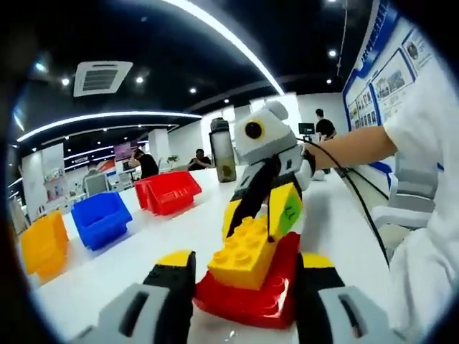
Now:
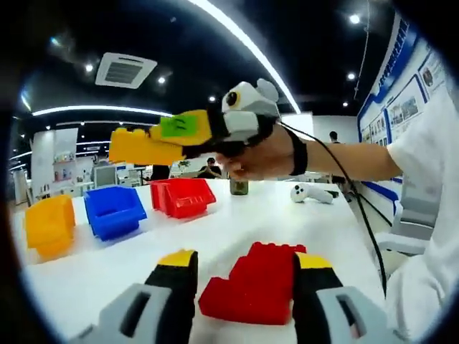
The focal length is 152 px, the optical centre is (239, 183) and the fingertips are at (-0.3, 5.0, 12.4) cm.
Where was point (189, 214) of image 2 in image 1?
[176, 209]
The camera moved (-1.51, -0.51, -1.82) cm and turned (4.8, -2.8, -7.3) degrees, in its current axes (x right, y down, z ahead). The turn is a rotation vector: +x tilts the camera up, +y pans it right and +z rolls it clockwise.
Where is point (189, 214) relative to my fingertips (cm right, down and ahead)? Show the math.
Match in image 1: (176, 209)
Lens distortion: small
Corrected for the turn = (176, 209) rotated by (-4.8, 2.8, 7.3) degrees = (180, 214)
Parallax in x = 180 - 189 = -9 px, too small to triangulate
Depth by eye ≈ 32.9 cm
Right of the camera ≈ -11.3 cm
Down from the camera ≈ 7.1 cm
Offset = (right, down, depth) - fingertips = (-11.3, 7.1, 32.9) - (-0.3, 5.0, 12.4) = (-11.0, 2.1, 20.5) cm
Between the fingers? no
